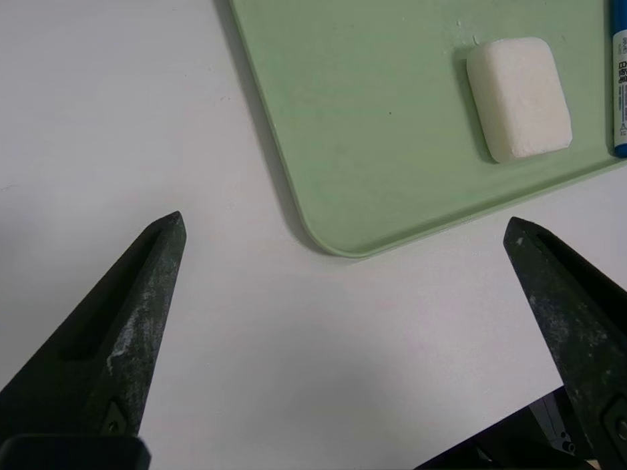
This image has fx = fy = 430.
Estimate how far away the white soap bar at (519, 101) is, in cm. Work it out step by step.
Physical size: about 8.3 cm
Edges: (503, 39), (534, 154)
Size in the image = sqrt((534 - 503)^2 + (154 - 39)^2) = 119 px
Distance = focal length * physical size / size in the image = 430 * 8.3 / 119 = 30.0 cm
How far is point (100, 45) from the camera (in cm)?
24.3
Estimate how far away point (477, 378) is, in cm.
29.6
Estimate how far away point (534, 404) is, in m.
0.338
